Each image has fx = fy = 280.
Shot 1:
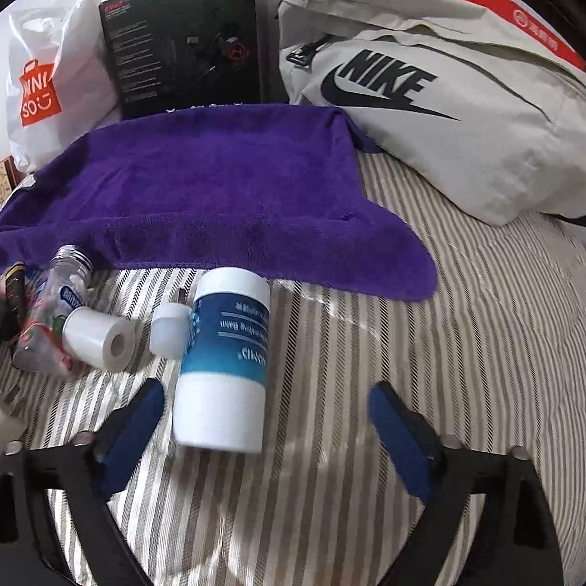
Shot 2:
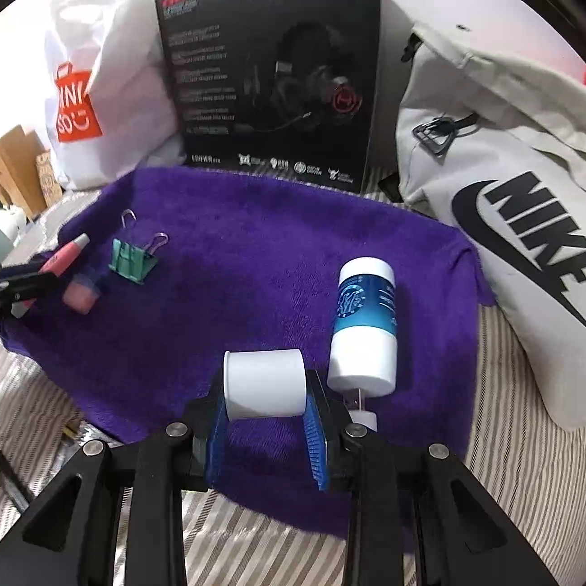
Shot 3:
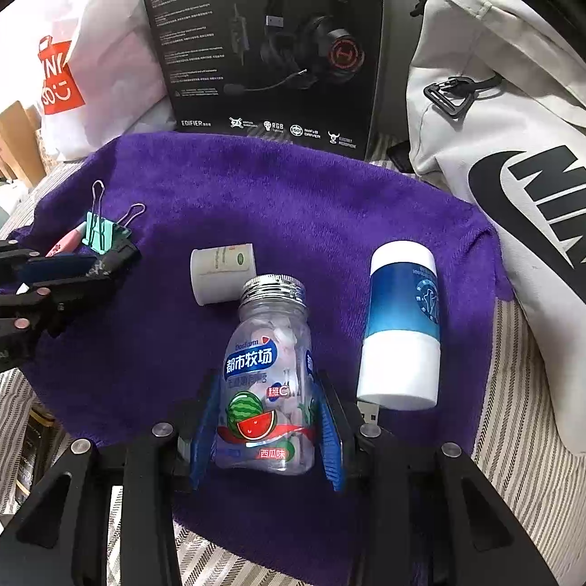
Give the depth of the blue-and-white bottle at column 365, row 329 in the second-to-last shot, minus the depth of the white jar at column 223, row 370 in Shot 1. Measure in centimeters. 3.4 cm.
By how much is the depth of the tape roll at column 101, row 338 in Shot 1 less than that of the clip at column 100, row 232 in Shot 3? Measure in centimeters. 5.7 cm.
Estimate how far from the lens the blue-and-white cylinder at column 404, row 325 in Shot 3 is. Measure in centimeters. 10.1 cm.
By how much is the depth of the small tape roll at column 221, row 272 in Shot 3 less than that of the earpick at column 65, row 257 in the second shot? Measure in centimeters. 4.7 cm.
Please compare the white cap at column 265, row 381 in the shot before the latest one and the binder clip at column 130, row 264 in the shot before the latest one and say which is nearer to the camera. The white cap.
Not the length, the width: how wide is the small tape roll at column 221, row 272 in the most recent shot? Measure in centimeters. 3.1 cm.
